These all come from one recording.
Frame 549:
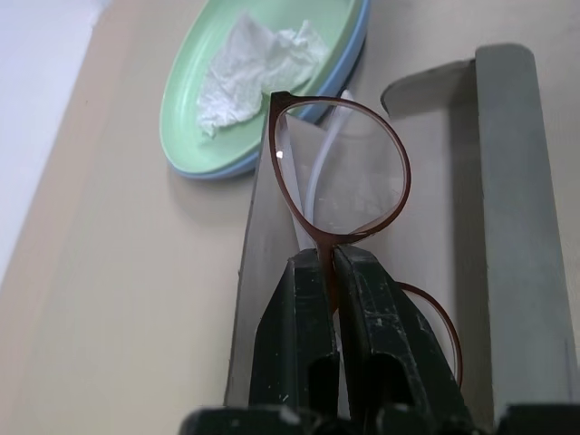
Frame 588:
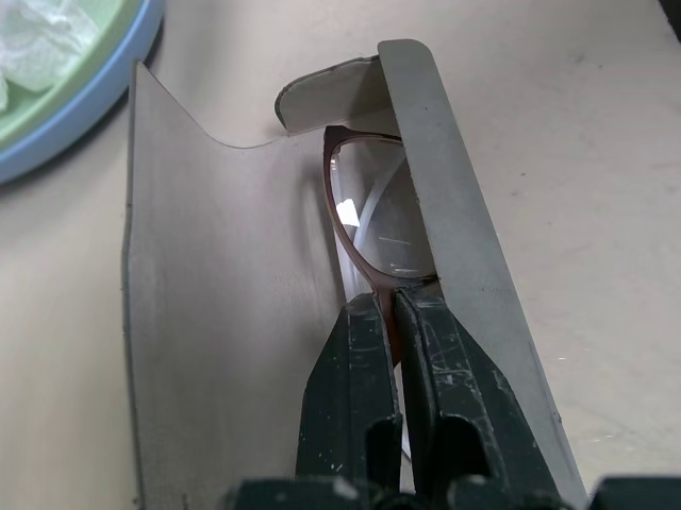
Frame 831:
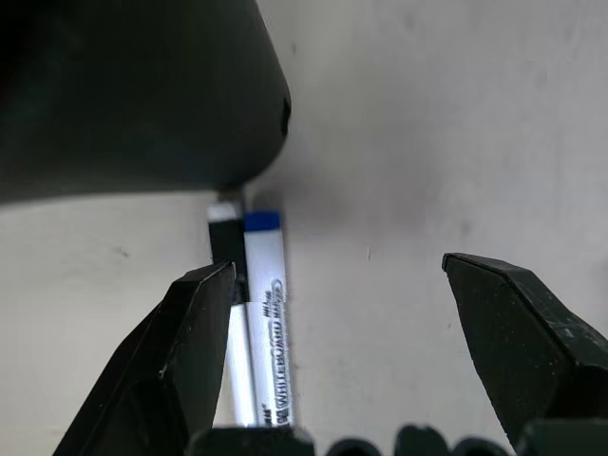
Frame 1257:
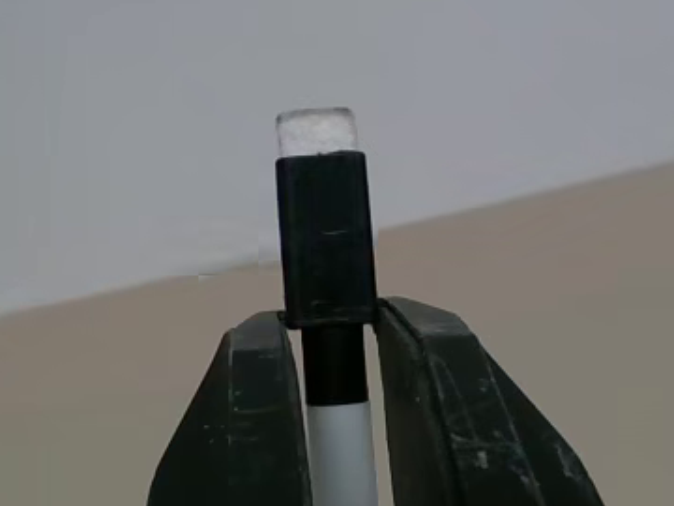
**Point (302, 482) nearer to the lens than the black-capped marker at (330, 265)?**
Yes.

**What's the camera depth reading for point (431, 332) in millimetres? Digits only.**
88

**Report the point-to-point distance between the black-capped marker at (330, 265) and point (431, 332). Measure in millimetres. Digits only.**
21

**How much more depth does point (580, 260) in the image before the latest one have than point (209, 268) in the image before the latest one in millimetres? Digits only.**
40

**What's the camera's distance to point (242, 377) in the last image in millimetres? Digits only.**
78

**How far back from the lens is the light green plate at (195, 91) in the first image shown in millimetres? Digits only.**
289

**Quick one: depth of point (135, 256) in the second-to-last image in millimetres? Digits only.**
164

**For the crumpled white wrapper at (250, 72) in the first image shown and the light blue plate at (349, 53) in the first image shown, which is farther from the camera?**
crumpled white wrapper

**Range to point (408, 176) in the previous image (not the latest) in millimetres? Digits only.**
146

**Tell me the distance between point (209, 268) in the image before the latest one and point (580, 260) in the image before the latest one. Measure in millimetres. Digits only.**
135

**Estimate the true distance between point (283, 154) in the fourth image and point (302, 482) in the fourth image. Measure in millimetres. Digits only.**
52

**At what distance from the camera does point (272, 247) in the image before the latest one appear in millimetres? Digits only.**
150

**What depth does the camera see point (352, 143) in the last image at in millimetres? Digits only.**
106

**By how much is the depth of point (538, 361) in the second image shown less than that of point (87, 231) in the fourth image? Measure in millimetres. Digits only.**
599

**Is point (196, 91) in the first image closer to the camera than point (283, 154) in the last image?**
No.

